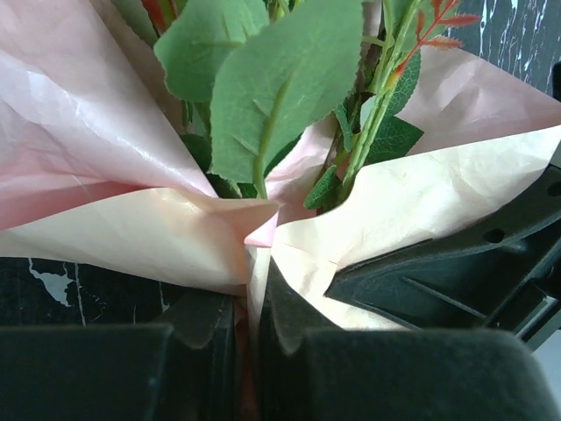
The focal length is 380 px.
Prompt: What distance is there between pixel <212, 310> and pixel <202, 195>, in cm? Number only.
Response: 3.2

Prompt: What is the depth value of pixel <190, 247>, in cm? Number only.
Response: 9.7

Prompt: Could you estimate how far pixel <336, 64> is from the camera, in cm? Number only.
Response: 9.3

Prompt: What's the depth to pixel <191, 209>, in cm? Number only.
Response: 10.1

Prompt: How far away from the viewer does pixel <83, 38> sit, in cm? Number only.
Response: 8.9

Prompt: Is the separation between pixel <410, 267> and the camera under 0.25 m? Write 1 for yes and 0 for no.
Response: 1

